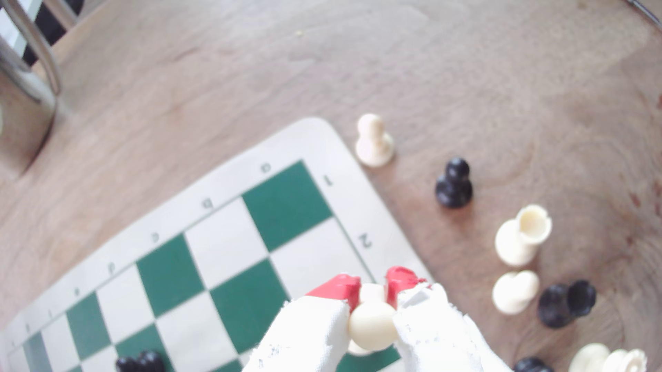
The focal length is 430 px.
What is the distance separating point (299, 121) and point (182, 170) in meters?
0.074

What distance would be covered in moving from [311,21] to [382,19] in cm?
4.8

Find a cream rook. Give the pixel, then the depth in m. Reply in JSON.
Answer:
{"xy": [523, 234], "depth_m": 0.160}

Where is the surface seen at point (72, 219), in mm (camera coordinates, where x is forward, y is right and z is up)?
(233, -188, -17)

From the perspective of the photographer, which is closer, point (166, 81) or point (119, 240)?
point (119, 240)

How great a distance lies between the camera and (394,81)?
0.235 meters

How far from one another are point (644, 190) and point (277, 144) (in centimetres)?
21.4

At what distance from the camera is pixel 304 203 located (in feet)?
0.695

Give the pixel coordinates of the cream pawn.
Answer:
(372, 327)

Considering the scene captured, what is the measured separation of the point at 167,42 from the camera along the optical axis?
0.922 feet

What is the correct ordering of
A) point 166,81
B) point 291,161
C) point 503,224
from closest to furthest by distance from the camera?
point 503,224 < point 291,161 < point 166,81

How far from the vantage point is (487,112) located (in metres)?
0.219

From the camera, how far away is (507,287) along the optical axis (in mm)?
170

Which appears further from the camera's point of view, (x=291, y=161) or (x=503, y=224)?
(x=291, y=161)

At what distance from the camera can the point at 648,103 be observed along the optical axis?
0.678ft

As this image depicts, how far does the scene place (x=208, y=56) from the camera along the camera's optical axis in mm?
266

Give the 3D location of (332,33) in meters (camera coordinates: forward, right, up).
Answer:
(0.257, -0.010, 0.104)

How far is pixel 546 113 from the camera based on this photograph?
21.4cm

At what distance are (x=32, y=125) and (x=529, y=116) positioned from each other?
369 mm
